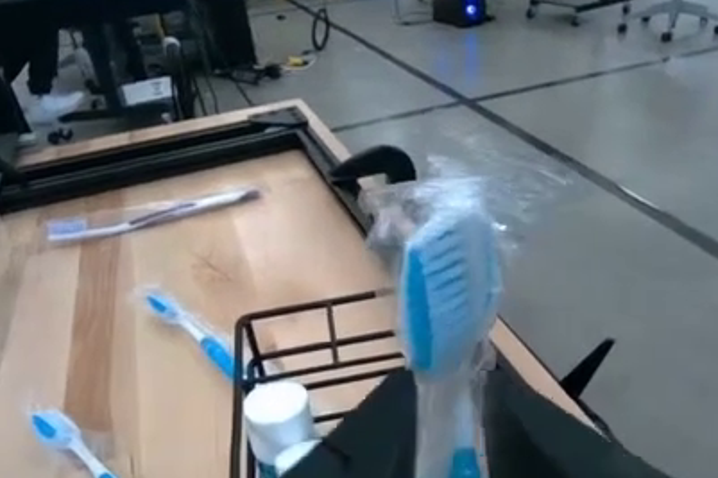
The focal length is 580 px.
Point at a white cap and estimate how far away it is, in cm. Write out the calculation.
Location: (276, 405)
Endpoints: (245, 427), (310, 415)
Apparent size = sqrt((310 - 245)**2 + (427 - 415)**2) = 66 px
Actual size ~ 2.2 cm
Distance from the camera = focal length * actual size / apparent size = 580 * 2.2 / 66 = 19.3 cm
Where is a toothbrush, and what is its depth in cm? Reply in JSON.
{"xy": [58, 432], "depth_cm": 31.0}
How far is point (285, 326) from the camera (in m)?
0.394
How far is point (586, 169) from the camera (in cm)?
244.6
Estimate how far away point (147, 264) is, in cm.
47.5
